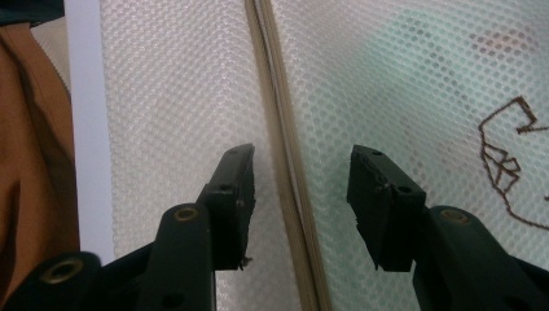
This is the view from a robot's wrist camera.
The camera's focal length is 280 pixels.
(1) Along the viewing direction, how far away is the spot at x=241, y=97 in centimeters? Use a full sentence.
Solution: The camera sees the spot at x=241, y=97 at a depth of 13.8 centimeters.
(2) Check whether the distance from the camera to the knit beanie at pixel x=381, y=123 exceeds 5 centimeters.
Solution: I can't spot any knit beanie.
